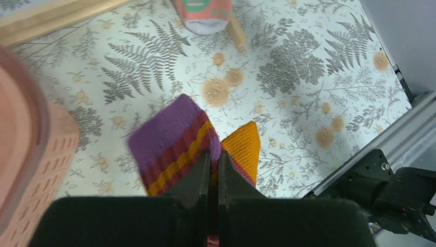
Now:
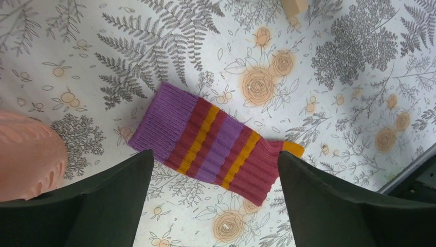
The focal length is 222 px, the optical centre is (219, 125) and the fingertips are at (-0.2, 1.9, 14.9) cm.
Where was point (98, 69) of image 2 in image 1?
[102, 77]
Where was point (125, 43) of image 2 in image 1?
[122, 62]
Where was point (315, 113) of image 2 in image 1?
[262, 114]
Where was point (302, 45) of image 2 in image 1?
[248, 65]
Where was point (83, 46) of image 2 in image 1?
[94, 63]
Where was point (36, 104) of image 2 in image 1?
[59, 99]
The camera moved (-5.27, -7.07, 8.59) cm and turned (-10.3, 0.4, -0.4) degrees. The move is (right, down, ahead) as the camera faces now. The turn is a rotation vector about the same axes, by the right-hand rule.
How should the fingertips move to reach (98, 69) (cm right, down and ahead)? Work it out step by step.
Match in image 1: (102, 77)
Lens distortion: small
With the camera's turn undone = (102, 77) rotated by (10.3, -0.4, 0.4) degrees = (94, 32)
Disparity in y = 32 - 69 = -37 px
Pixels from centre = 32 - 125 = -93 px
Depth = (focal length · move down - pixels from centre · move ahead) / disparity = (222 · (-7.07) - (-93) · 8.59) / (-37) = (-1569.54 - (-798.87)) / (-37) = -770.67 / (-37) = 20.8 cm
Right of the camera = (x - centre x) · depth / focal length = (98 - 219) · 20.8 / 222 = -11.3 cm
Down from the camera = (y - centre y) · depth / focal length = (69 - 125) · 20.8 / 222 = -5.2 cm
Offset = (right, down, depth) - fingertips = (-11.3, -5.2, 20.8) - (-0.2, 1.9, 14.9) = (-11.1, -7.1, 5.9) cm
Is that point where the fingertips would close? no
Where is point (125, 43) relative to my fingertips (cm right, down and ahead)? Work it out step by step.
Match in image 1: (122, 62)
Lens distortion: small
With the camera's turn undone = (122, 62) rotated by (10.3, -0.4, 0.4) degrees = (114, 15)
Disparity in y = 15 - 43 = -28 px
Pixels from centre = 15 - 125 = -110 px
Depth = (focal length · move down - pixels from centre · move ahead) / disparity = (222 · (-7.07) - (-110) · 8.59) / (-28) = (-1569.54 - (-944.9)) / (-28) = -624.64 / (-28) = 22.3 cm
Right of the camera = (x - centre x) · depth / focal length = (125 - 219) · 22.3 / 222 = -9.4 cm
Down from the camera = (y - centre y) · depth / focal length = (43 - 125) · 22.3 / 222 = -8.2 cm
Offset = (right, down, depth) - fingertips = (-9.4, -8.2, 22.3) - (-0.2, 1.9, 14.9) = (-9.2, -10.1, 7.4) cm
Is that point where the fingertips would close? no
